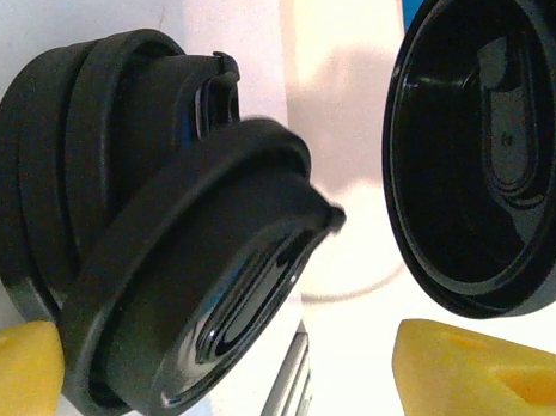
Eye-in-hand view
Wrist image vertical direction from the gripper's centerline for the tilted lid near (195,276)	up
